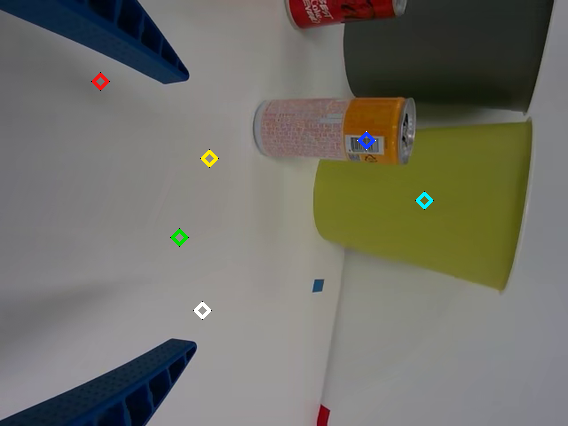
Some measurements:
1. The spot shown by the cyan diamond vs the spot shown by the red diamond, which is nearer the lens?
The spot shown by the red diamond.
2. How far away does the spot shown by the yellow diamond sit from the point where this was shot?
274 mm.
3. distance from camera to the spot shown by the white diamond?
293 mm.
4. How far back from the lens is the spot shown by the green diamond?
259 mm.
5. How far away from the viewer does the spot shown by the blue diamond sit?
267 mm.
